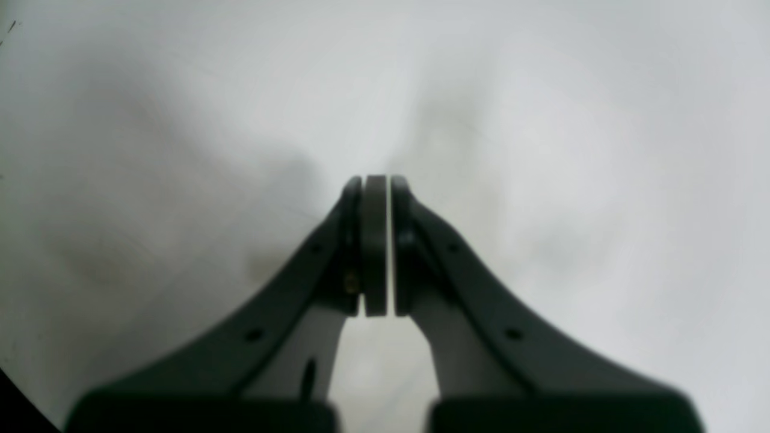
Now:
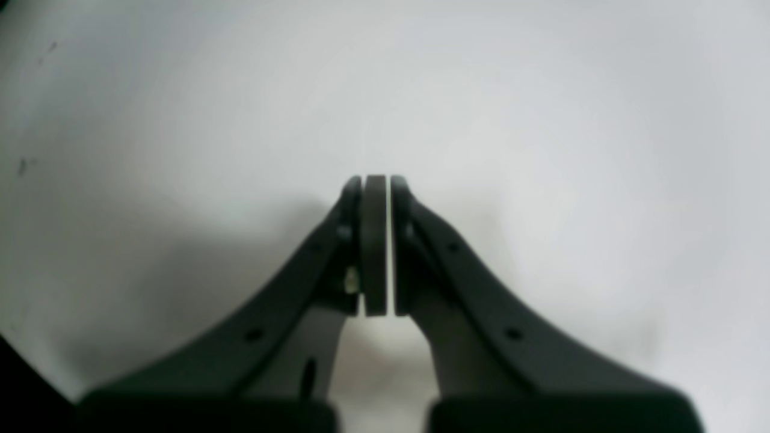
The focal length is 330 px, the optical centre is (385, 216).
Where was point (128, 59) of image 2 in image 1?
[91, 68]
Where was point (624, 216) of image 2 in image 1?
[576, 331]
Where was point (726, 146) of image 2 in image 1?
[682, 276]
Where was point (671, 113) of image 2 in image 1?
[643, 235]
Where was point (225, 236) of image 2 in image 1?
[202, 298]
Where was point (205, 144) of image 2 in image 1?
[181, 192]
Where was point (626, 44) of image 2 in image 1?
[621, 150]
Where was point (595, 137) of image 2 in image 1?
[568, 249]
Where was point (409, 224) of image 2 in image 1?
on the gripper
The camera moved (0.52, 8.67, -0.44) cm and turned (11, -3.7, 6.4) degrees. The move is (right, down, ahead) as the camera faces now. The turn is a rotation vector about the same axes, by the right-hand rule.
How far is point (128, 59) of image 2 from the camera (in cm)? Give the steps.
In image 1: (91, 68)
Lens distortion: small
With the camera's turn undone = (91, 68) rotated by (-11, 3.7, -6.4) degrees = (132, 173)
Parallax in y = 173 - 59 = 114 px
Pixels from centre = 173 - 216 = -43 px
Depth = (focal length * move down - pixels from centre * move ahead) / parallax = (330 * 8.67 - (-43) * (-0.44)) / 114 = (2861.1 - 18.92) / 114 = 2842.18 / 114 = 24.9 cm
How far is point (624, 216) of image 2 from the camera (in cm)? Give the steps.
In image 1: (576, 331)
Lens distortion: small
With the camera's turn undone = (576, 331) rotated by (-11, 3.7, -6.4) degrees = (642, 388)
Parallax in y = 388 - 216 = 172 px
Pixels from centre = 388 - 216 = 172 px
Depth = (focal length * move down - pixels from centre * move ahead) / parallax = (330 * 8.67 - 172 * (-0.44)) / 172 = (2861.1 - (-75.68)) / 172 = 2936.78 / 172 = 17.1 cm
